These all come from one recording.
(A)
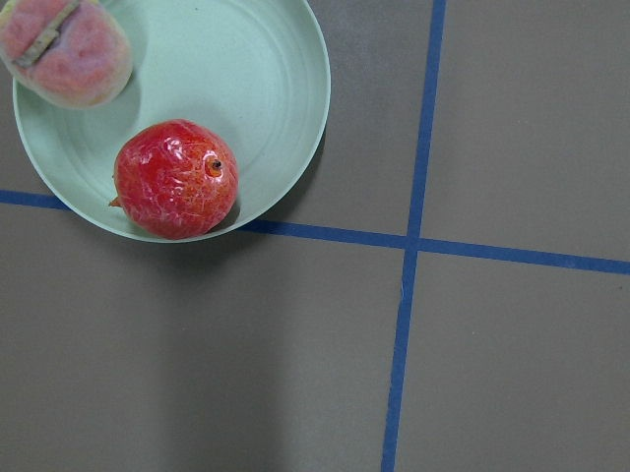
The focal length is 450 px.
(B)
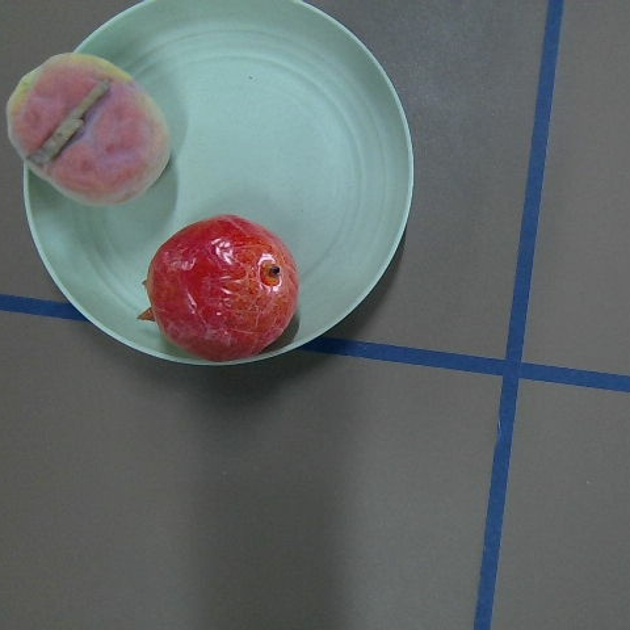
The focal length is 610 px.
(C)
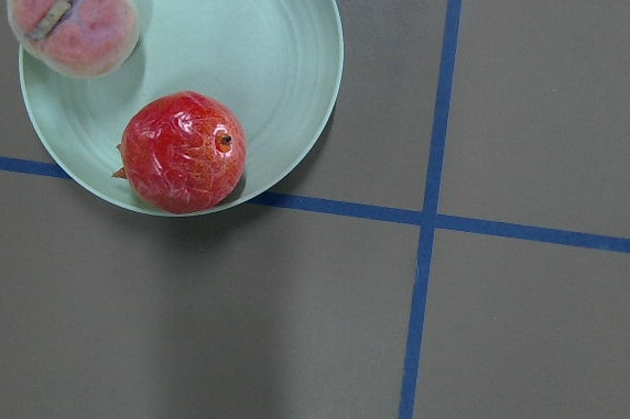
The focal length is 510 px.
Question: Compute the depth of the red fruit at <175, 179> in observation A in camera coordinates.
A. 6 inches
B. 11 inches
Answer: B. 11 inches

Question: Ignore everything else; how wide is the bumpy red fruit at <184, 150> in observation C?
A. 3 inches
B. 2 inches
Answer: A. 3 inches

